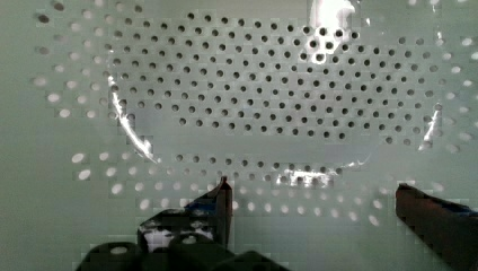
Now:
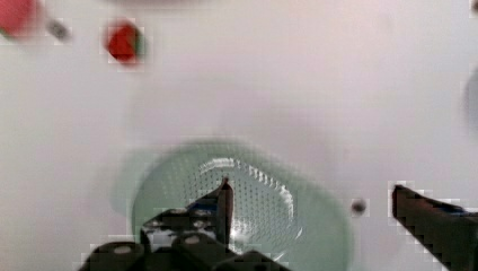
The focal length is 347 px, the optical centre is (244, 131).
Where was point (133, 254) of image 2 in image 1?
on the gripper
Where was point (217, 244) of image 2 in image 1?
on the gripper
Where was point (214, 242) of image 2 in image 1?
on the gripper
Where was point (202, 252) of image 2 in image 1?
on the gripper
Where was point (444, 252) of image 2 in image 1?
on the gripper
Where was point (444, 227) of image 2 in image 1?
on the gripper
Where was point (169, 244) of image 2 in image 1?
on the gripper
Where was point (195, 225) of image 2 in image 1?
on the gripper
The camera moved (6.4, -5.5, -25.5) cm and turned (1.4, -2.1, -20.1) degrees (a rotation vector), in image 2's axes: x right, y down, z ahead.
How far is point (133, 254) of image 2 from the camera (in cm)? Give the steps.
Same point in image 1: it moves with the camera, so can't triangulate
Depth by eye: about 9.4 cm
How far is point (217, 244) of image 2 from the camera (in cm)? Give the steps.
Same point in image 1: it moves with the camera, so can't triangulate
Depth by eye: about 10.0 cm
